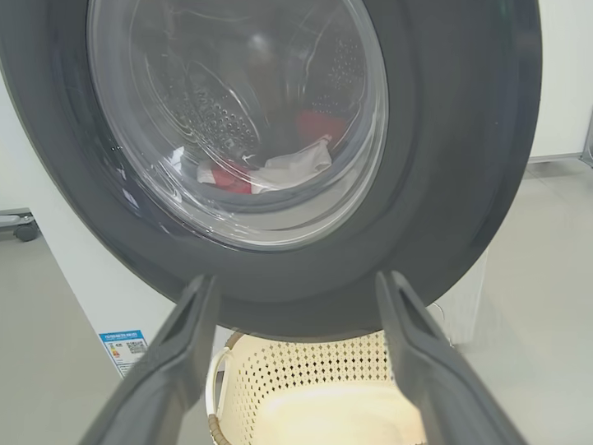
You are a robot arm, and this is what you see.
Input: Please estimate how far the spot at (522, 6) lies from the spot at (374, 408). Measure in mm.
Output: 494 mm
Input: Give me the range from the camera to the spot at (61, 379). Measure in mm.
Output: 602 mm
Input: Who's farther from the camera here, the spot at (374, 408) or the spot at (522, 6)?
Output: the spot at (374, 408)
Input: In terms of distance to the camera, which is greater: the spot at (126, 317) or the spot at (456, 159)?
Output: the spot at (126, 317)
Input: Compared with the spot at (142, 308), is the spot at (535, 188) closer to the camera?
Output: no
